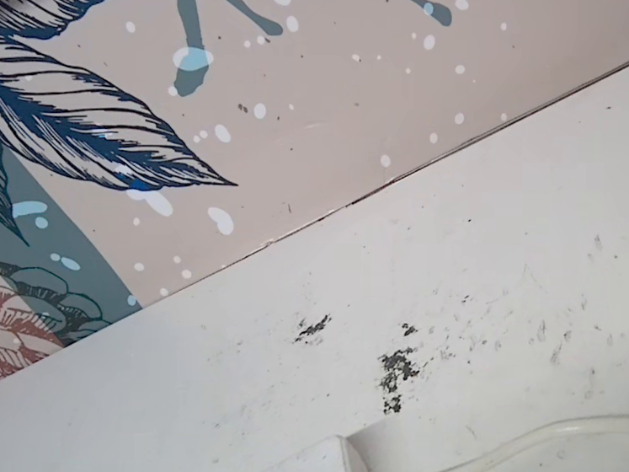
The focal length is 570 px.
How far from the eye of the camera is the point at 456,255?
1.274 feet

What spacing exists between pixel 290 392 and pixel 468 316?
4.82 inches

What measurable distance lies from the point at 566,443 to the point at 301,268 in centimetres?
27.8

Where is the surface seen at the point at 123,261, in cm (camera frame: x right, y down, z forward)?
(-17.3, 2.7, 59.3)

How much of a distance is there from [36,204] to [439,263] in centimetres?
37.1

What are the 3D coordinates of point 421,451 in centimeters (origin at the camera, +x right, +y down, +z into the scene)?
(5.5, 10.4, 27.7)

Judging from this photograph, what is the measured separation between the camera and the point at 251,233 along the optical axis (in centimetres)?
58.2

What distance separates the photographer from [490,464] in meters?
0.25

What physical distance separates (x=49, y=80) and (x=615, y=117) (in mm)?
452

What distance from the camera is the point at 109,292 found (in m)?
0.61

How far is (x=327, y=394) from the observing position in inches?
13.68

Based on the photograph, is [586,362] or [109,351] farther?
[109,351]

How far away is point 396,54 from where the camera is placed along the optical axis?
514 millimetres

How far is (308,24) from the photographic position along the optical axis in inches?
19.91

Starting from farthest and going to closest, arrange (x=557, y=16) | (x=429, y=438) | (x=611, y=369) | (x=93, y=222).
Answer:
1. (x=93, y=222)
2. (x=557, y=16)
3. (x=429, y=438)
4. (x=611, y=369)

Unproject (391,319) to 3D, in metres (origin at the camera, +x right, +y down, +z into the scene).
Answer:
(0.052, 0.052, 0.372)

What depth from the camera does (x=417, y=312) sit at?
364mm

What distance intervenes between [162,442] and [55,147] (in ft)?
0.90

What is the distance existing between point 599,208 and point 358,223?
204 millimetres

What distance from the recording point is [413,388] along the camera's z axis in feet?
1.03

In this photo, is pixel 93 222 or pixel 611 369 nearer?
pixel 611 369

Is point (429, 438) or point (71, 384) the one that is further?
point (71, 384)

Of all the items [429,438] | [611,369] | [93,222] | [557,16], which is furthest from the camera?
[93,222]
